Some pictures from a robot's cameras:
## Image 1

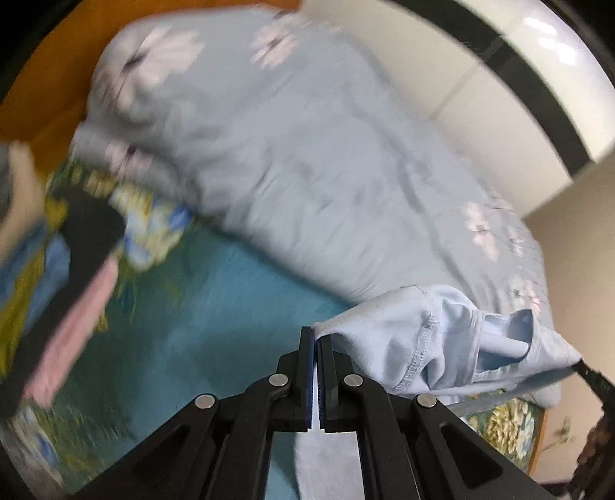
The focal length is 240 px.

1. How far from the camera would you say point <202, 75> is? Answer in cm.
Approximately 30.7 cm.
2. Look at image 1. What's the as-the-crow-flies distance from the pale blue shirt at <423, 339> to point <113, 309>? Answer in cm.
Roughly 37.6 cm.
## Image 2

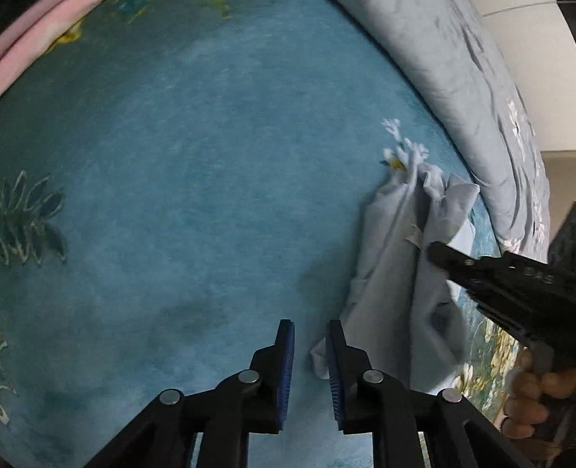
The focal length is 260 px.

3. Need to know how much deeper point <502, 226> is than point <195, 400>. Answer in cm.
Point <502, 226> is 35.1 cm farther back.
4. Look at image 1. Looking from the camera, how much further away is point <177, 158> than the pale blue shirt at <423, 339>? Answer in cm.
Just about 16.1 cm.
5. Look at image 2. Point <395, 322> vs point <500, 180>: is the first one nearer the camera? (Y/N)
Y
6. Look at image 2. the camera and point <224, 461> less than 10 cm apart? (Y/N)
Y
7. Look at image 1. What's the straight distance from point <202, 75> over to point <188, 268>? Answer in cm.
36.8 cm or so.
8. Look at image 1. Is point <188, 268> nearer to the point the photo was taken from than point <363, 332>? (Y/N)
N
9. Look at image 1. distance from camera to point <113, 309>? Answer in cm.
Roughly 25.3 cm from the viewpoint.
